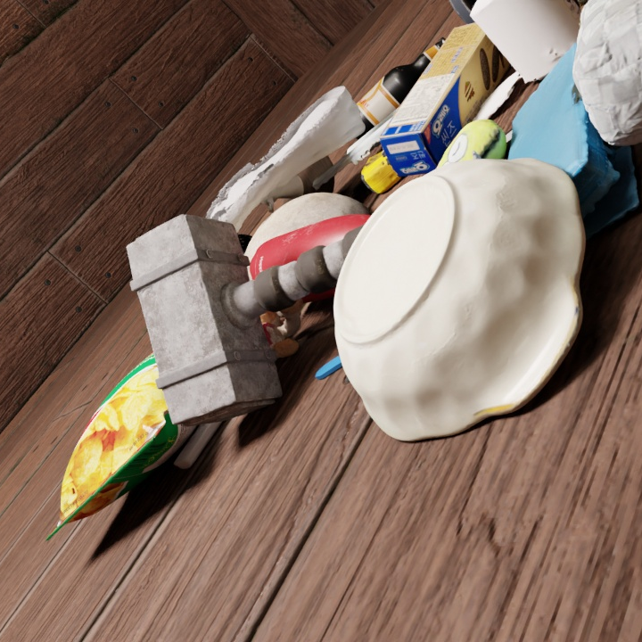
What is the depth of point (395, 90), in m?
1.16
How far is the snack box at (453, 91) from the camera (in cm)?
88.4
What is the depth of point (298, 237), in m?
0.91
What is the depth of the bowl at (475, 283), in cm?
49.3
